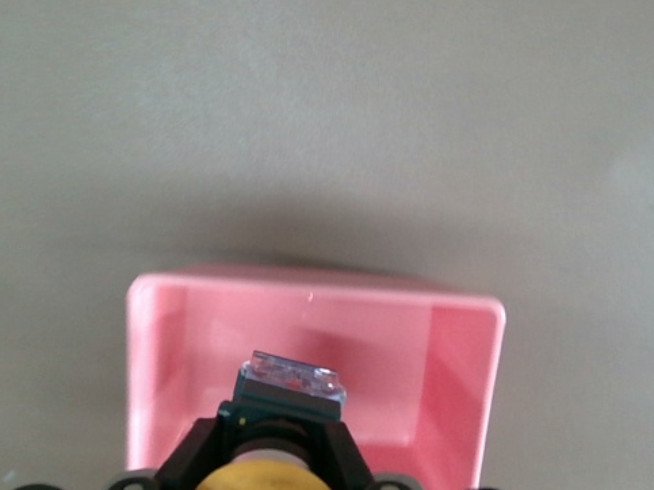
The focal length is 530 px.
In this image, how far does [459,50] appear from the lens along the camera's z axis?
258 mm

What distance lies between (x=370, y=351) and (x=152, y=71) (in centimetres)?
17.5

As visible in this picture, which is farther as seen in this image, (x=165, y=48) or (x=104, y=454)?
(x=104, y=454)

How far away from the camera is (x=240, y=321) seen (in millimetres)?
264

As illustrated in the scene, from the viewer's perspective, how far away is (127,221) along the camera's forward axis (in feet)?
0.842

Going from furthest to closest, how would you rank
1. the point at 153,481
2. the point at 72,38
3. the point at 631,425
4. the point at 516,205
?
the point at 631,425 > the point at 516,205 > the point at 72,38 > the point at 153,481

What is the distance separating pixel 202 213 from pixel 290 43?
0.092 meters

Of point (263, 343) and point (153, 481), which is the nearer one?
point (153, 481)

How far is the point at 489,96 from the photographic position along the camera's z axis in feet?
0.861

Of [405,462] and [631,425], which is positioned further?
[631,425]

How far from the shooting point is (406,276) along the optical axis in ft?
0.893

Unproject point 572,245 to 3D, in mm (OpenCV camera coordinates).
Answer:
(128, 0, 277)

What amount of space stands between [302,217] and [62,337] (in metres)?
0.138

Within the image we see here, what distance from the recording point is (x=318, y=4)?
9.83 inches

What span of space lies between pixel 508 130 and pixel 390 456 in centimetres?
18.0

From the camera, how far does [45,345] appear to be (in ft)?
0.860

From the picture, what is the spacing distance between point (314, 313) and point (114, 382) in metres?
0.111

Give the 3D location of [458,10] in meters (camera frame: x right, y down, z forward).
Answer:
(0.063, -0.112, 0.255)

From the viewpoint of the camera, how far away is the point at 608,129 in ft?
0.884

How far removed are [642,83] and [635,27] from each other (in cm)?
2.7

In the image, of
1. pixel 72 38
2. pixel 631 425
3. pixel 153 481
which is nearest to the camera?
pixel 153 481

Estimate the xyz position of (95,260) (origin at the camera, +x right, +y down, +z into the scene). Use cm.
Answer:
(-11.6, 0.8, 25.8)

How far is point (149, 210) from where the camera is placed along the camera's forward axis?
257 millimetres
